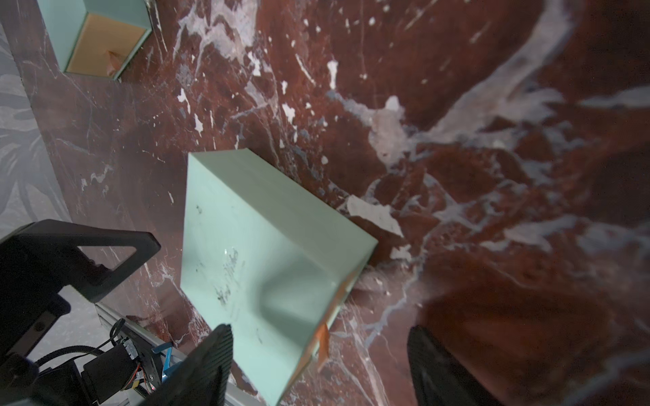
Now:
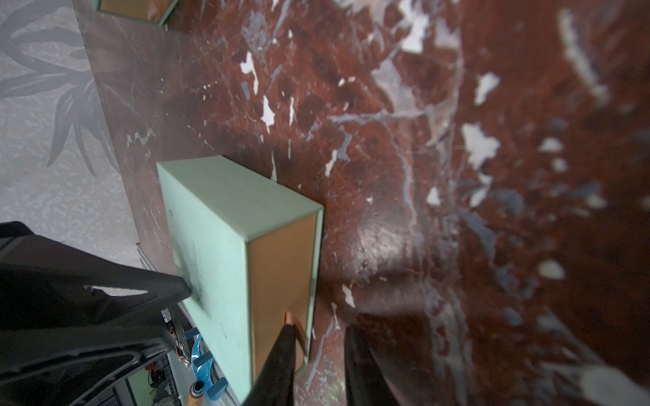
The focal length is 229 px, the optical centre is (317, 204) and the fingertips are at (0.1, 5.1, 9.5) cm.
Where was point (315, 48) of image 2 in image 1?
[217, 80]
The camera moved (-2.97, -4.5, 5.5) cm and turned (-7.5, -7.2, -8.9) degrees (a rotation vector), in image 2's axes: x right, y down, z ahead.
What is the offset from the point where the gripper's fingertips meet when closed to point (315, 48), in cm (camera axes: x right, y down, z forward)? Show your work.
In image 1: (217, 80)
Lens distortion: small
Without the rotation = (217, 80) rotated by (7.5, 7.2, 8.9) degrees = (266, 32)
Shift in x = 266 − 315 = -49 px
Pixels from centre = 266 − 317 = -51 px
Depth = (focal length × move right − pixels from centre × move ahead) / shift = (229 × (-2.97) − (-51) × 5.5) / (-49) = (-680.13 − (-280.5)) / (-49) = -399.63 / (-49) = 8.2 cm
Right of the camera ≈ -0.1 cm
Down from the camera ≈ -5.2 cm
From the fingertips = (right, down, depth) − fingertips = (-0.1, -5.2, 8.2) − (0.1, 5.1, 9.5) = (-0.2, -10.3, -1.3) cm
If I closed now, would that point be between the fingertips? no
